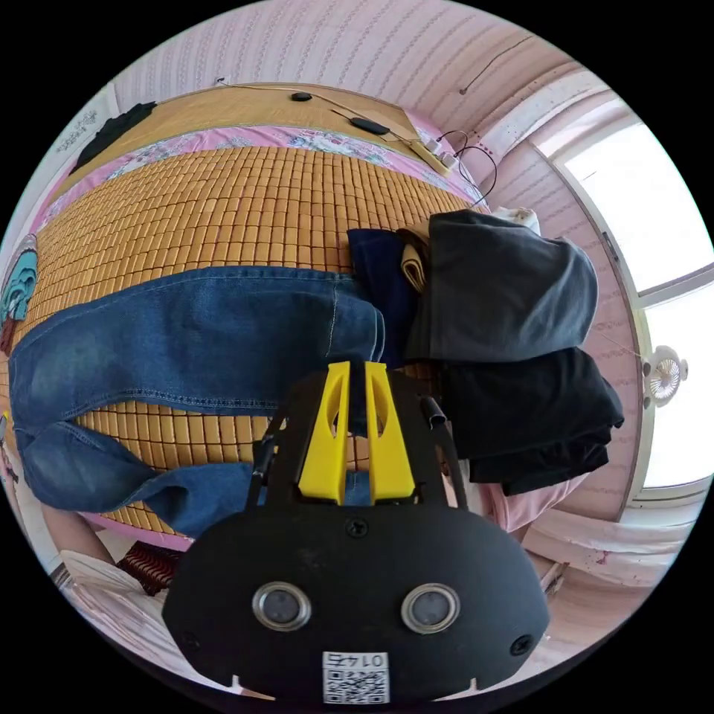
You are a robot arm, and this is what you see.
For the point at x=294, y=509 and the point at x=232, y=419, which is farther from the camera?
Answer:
the point at x=232, y=419
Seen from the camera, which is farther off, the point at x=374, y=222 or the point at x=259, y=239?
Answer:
the point at x=374, y=222
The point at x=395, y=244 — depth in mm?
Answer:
approx. 330mm
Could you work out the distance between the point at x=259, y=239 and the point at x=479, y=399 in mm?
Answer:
approx. 451mm
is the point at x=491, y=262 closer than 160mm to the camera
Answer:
no
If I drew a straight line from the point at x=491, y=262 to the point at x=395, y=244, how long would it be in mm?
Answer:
approx. 165mm
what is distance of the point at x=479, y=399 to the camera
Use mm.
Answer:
approx. 262mm
